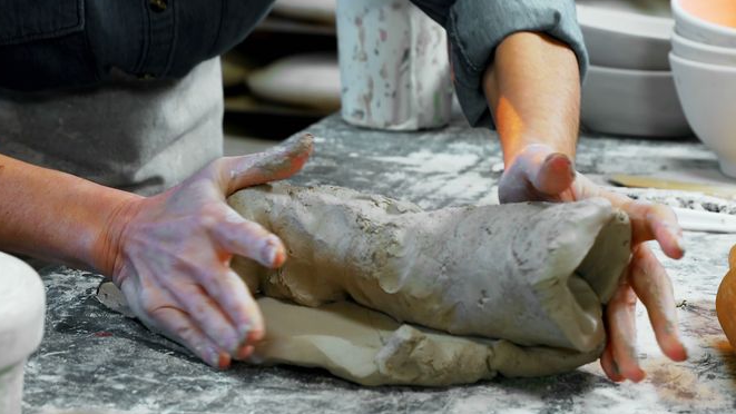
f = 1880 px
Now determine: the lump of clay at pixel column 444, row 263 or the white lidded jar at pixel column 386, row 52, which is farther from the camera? white lidded jar
